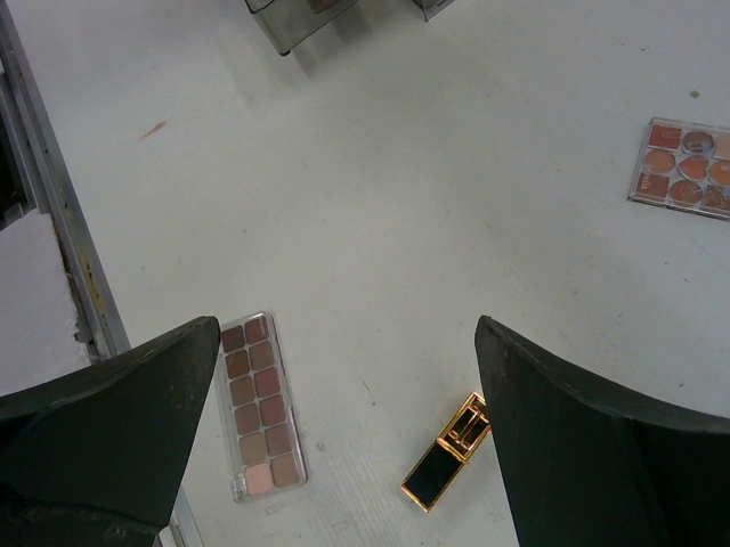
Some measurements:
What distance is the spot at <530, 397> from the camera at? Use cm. about 10.3 cm
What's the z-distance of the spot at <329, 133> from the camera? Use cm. about 39.9 cm
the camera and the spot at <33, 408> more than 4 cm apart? yes
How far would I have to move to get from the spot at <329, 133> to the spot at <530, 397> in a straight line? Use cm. about 34.3 cm
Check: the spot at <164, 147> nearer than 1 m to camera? yes
